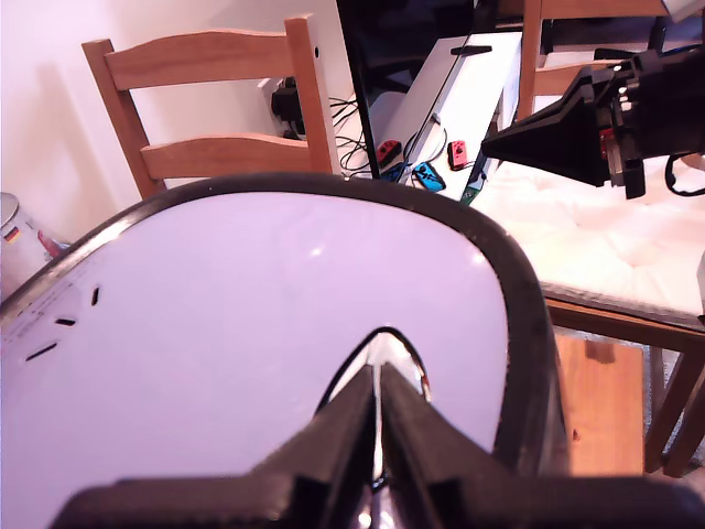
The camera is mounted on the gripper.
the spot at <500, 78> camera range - 1480 mm
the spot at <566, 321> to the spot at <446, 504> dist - 732 mm
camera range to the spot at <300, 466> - 82 mm
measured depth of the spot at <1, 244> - 468 mm
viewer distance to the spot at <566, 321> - 730 mm
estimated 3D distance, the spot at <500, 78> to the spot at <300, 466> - 1574 mm
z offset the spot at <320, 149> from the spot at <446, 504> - 593 mm
